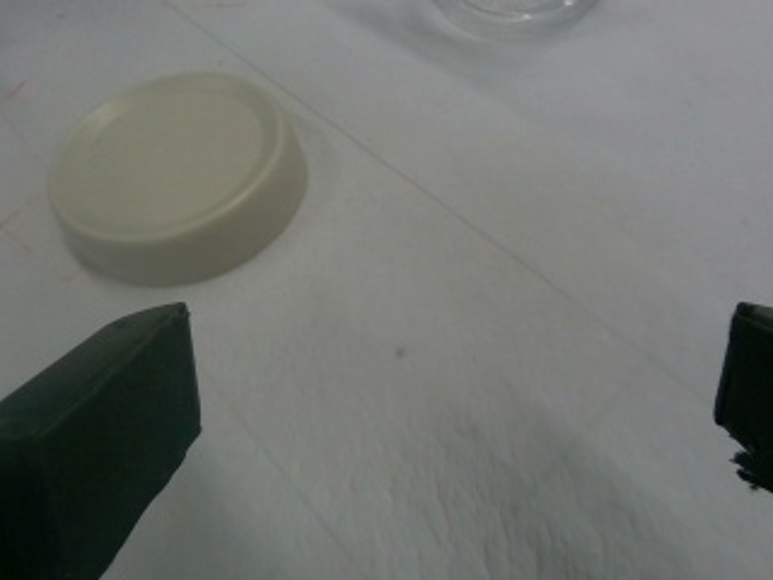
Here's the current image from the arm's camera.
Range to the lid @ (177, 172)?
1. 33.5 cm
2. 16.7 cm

2

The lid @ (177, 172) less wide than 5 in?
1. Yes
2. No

1

